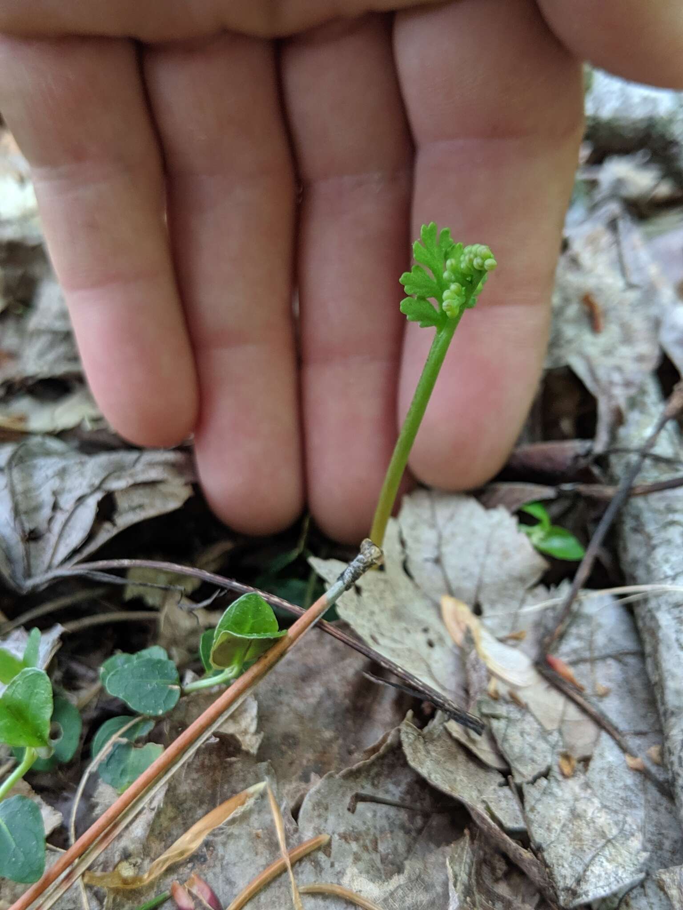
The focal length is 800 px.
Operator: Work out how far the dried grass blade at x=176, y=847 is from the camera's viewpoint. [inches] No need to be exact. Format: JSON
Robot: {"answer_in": 4}
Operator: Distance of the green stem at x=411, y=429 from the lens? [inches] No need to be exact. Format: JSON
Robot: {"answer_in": 4}
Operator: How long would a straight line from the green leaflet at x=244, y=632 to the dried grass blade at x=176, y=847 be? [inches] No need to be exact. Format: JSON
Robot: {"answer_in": 1}
